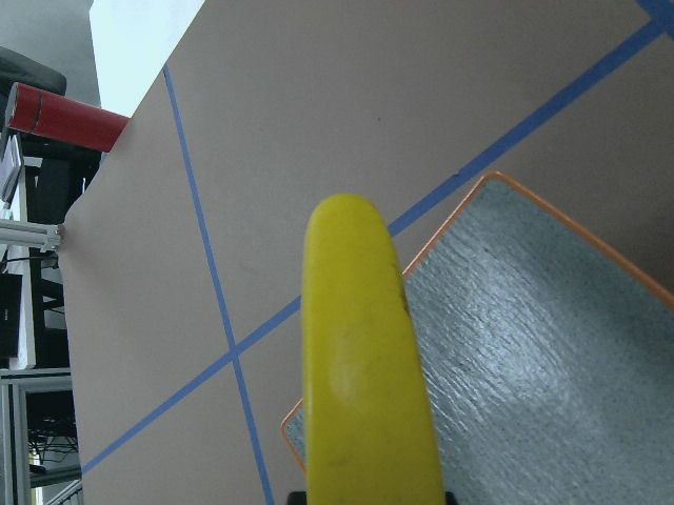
Query: nearer the camera? the spot at pixel 614,316 or the spot at pixel 363,174
Use a full sentence.
Result: Of the spot at pixel 614,316 and the spot at pixel 363,174, the shallower in depth is the spot at pixel 614,316.
Query: When you look at this picture and think about how far things are from the camera, which would you say is nearer, the spot at pixel 229,60 or the spot at pixel 288,403? Use a full sentence.
Result: Out of the spot at pixel 229,60 and the spot at pixel 288,403, closest to the camera is the spot at pixel 288,403.
Query: what's the gap in depth from the spot at pixel 335,397 to the spot at pixel 625,176
I need it in m. Roughly is fine. Use a full sentence.
Result: The distance from the camera to the spot at pixel 625,176 exceeds that to the spot at pixel 335,397 by 0.14 m.
Query: Please report the distance between the lens and the spot at pixel 479,263. I need it in m. Roughly is fine. Use a full sentence.
Result: In camera coordinates, the spot at pixel 479,263 has a depth of 0.23 m.
Query: Based on this photo, what's the distance between the spot at pixel 479,263 and the spot at pixel 625,176? I need it in m. Roughly is fine. Use a full sentence.
Result: From the spot at pixel 479,263 to the spot at pixel 625,176 it is 0.09 m.
Query: Kindly provide the distance between the spot at pixel 363,174 and the spot at pixel 288,403. I need it in m. Roughly is fine. Use a full sentence.
Result: A string stretched from the spot at pixel 363,174 to the spot at pixel 288,403 would measure 0.20 m.
Query: What is the Euclidean distance between the spot at pixel 335,397 and the spot at pixel 614,316? I need it in m. Roughly is fine. Use a full sentence.
Result: From the spot at pixel 335,397 to the spot at pixel 614,316 it is 0.15 m.
